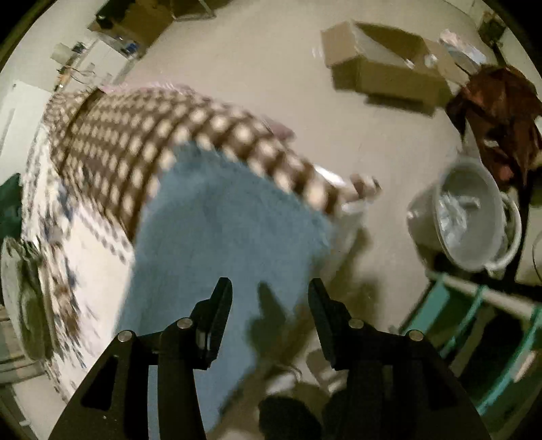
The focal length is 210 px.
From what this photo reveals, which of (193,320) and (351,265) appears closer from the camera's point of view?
(193,320)

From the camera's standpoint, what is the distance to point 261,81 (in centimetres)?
59.2

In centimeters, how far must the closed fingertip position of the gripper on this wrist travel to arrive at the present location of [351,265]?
44.6

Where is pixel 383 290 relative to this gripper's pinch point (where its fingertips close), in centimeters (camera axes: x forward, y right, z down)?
(36.7, 30.6, 13.4)

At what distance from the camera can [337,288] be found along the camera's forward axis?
0.520m

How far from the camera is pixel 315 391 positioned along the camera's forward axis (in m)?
0.501

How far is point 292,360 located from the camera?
515 millimetres

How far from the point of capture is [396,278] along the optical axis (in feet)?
1.606

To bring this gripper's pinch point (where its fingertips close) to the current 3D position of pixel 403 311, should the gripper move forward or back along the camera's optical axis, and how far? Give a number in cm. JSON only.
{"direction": "forward", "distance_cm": 35.2}

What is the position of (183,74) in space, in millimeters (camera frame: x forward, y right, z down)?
(658, -384, -672)

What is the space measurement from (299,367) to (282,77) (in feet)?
3.083

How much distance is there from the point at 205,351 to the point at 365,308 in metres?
0.549

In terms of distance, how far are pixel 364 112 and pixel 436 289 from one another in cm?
59.0

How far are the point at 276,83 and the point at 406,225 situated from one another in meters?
0.610

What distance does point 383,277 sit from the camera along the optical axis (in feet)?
1.631

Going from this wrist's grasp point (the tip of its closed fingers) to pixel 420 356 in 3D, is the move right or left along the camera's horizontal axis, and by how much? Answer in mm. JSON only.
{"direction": "right", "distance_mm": 54}

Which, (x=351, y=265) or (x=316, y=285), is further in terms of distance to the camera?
(x=351, y=265)

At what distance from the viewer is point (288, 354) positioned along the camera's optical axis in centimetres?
51.7

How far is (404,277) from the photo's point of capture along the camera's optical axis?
1.593 feet

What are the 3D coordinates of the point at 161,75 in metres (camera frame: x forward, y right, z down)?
(0.683, -0.530, -0.738)

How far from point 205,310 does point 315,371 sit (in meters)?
0.592

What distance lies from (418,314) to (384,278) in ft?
0.621

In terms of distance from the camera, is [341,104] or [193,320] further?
[341,104]

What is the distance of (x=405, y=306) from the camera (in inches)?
18.94

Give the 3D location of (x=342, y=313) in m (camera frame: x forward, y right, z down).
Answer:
(0.080, 0.031, 0.036)
